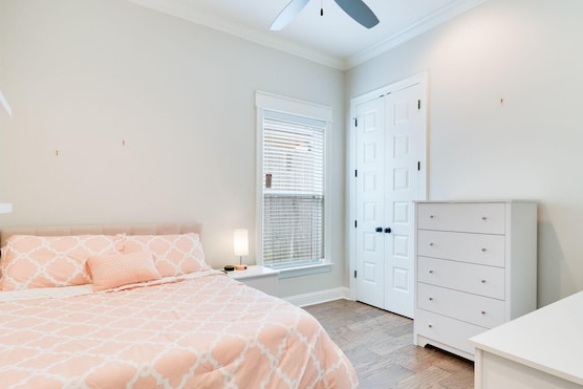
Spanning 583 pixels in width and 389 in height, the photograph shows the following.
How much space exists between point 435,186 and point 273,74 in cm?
220

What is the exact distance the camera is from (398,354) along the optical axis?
2553 millimetres

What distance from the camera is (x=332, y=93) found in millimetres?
4252

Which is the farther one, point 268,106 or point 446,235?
point 268,106

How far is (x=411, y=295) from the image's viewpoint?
3.36 m

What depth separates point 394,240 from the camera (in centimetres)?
357

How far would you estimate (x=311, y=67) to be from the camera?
4.08 m

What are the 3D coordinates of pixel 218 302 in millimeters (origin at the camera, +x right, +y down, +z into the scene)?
(-429, 644, 1904)

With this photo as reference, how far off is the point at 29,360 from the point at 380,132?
3543 mm

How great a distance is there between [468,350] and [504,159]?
5.25 ft

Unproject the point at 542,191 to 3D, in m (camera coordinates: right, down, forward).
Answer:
(1.97, -0.02, 2.42)

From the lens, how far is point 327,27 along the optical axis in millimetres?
3518

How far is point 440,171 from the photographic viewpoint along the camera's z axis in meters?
3.15

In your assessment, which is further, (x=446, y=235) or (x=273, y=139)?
(x=273, y=139)

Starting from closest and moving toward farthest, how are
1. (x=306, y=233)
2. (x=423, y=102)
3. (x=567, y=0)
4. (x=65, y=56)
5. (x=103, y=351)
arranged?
(x=103, y=351)
(x=567, y=0)
(x=65, y=56)
(x=423, y=102)
(x=306, y=233)

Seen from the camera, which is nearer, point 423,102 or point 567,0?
point 567,0

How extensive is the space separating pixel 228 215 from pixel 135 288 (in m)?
1.37

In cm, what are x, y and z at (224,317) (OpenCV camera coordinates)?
(-34, 63, 164)

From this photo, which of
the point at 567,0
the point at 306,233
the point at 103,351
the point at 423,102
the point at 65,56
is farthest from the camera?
the point at 306,233

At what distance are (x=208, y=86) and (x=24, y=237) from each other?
6.68 feet

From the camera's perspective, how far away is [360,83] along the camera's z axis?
13.6ft

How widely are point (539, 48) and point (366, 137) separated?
187 centimetres

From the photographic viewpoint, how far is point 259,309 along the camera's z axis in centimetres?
174
